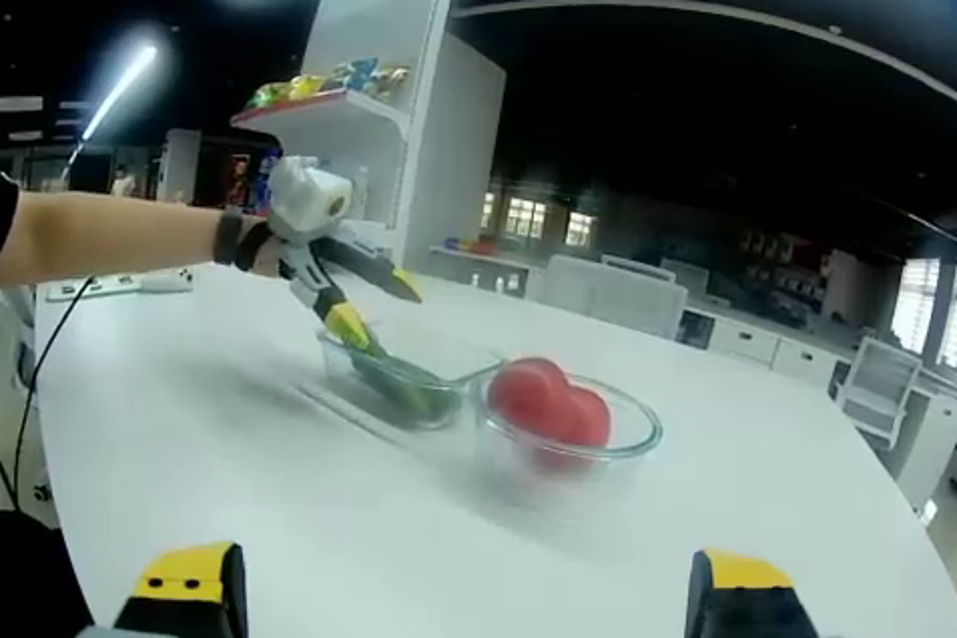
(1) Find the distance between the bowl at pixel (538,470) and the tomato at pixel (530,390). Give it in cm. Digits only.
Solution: 7.5
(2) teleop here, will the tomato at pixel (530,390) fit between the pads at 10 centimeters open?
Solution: Yes.
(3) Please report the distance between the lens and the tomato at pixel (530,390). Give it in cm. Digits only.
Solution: 30.3
